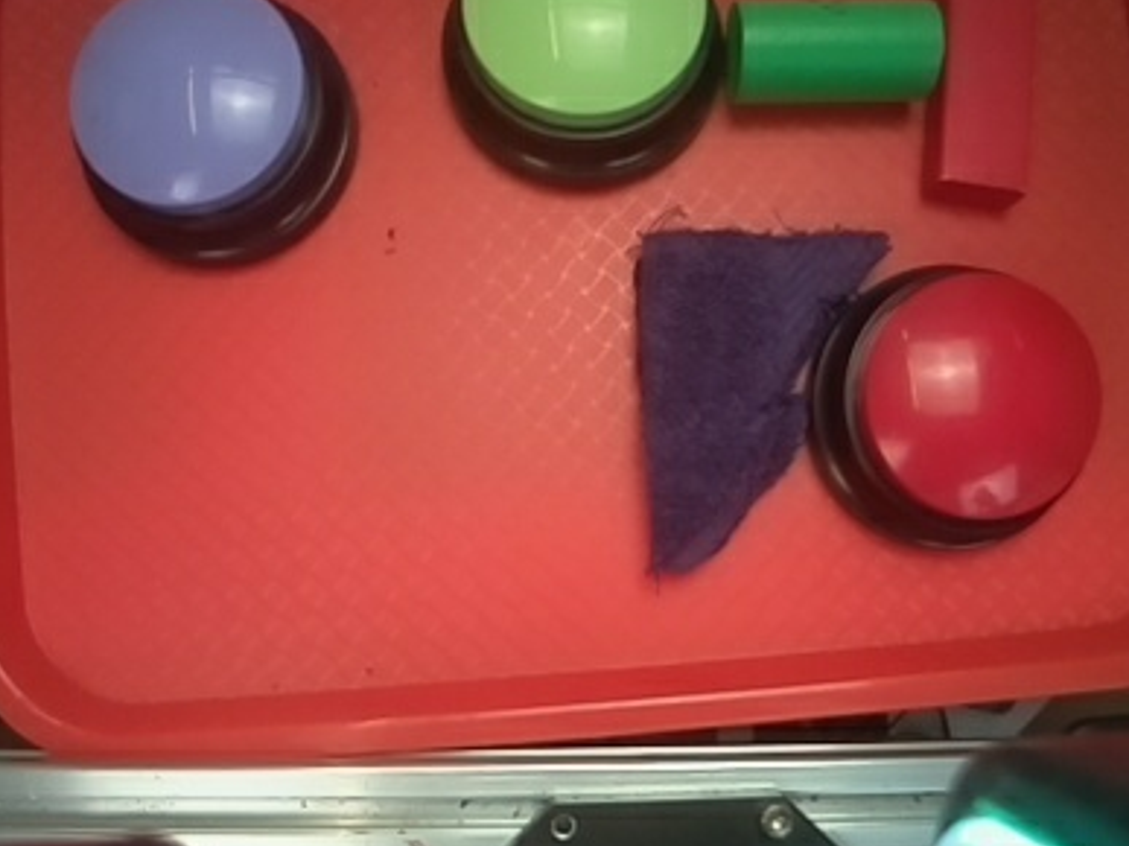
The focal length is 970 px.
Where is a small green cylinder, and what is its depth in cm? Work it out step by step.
Position in the image: (835, 51)
Endpoints: (837, 1), (837, 106)
Span in pixels = 106 - 1 = 105 px
Real span ≈ 3.1 cm
Depth = focal length · real span / span in pixels = 970 · 3.1 / 105 = 28.6 cm
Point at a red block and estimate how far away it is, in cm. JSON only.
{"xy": [984, 16], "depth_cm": 29.6}
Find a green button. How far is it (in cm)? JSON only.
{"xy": [582, 16], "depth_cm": 27.6}
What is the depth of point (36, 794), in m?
0.296
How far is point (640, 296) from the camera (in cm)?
30.3
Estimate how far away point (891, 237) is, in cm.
30.8
